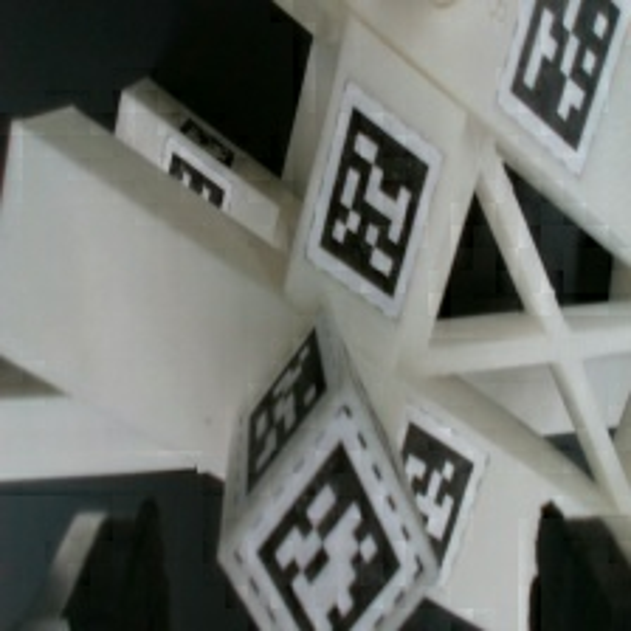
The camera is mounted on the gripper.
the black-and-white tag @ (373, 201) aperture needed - 1.0 inches.
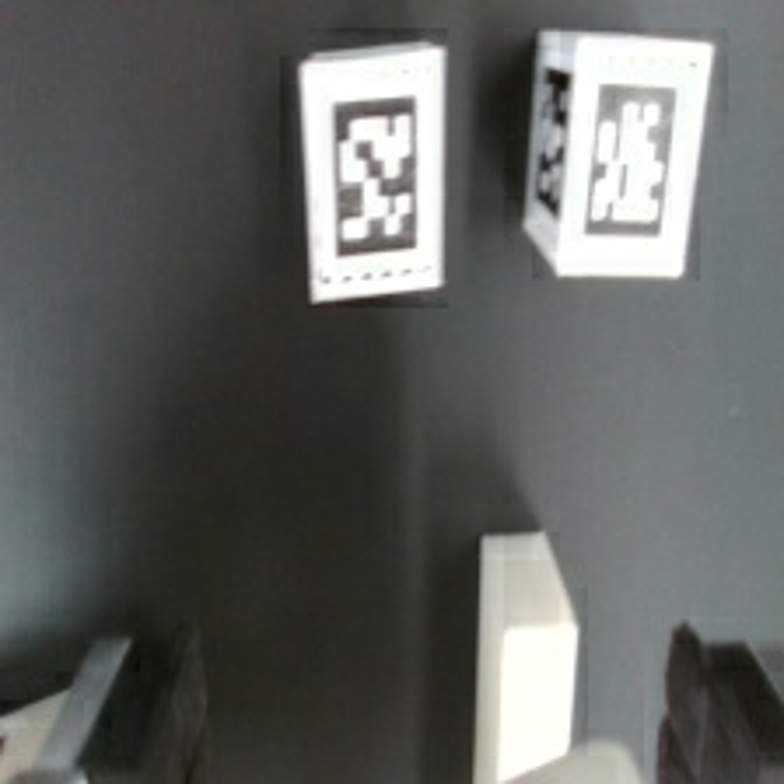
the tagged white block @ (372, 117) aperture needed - 1.2 inches.
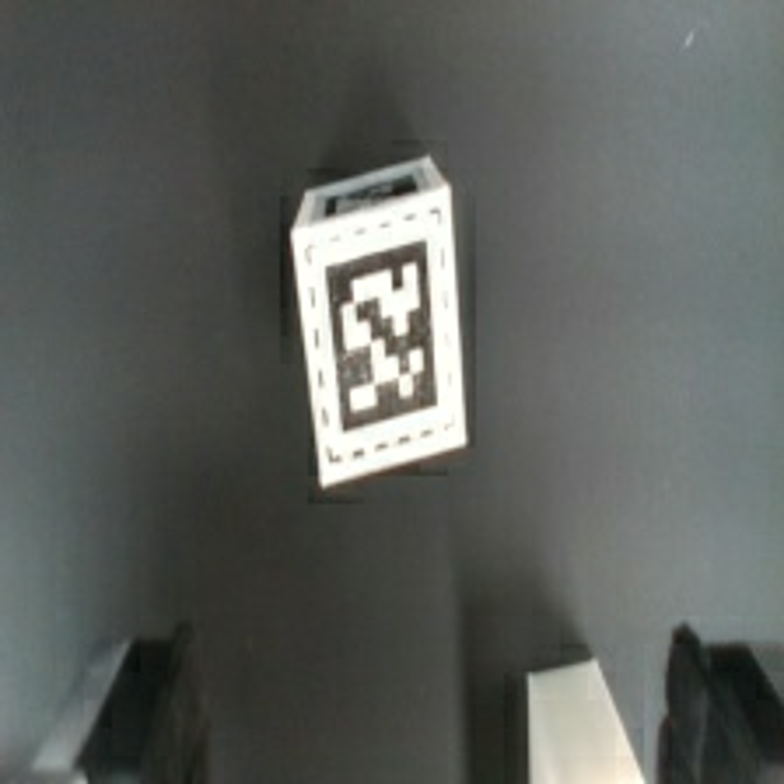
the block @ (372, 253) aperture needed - 1.2 inches.
